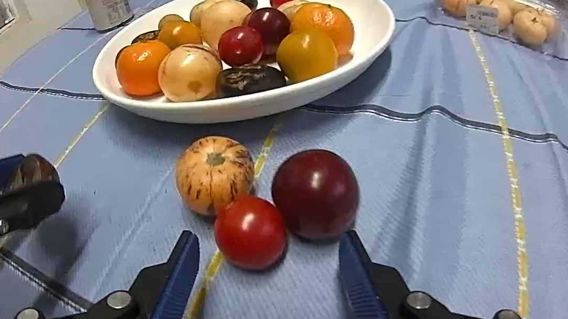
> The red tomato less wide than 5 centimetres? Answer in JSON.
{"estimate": true}
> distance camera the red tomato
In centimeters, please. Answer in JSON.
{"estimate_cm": 12.6}
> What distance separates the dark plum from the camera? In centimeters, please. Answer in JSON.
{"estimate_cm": 12.8}
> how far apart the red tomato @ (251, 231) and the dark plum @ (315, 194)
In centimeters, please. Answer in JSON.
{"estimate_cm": 3.0}
